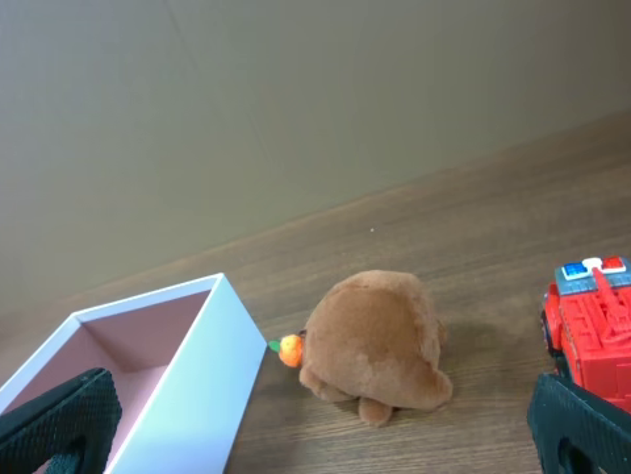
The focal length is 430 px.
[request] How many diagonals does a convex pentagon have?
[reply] A convex pentagon has five diagonals.
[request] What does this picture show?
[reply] A robot gripper's view of a wooden surface holding an open white box, a brown plush toy with a small orange ball at one end, and a red toy truck, with a plain wall behind.
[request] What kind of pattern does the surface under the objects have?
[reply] It has a brown wood-grain pattern.
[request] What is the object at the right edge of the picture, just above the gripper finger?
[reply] It is a red toy truck with a blue, white and red light bar.
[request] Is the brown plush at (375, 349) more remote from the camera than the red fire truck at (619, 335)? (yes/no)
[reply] yes
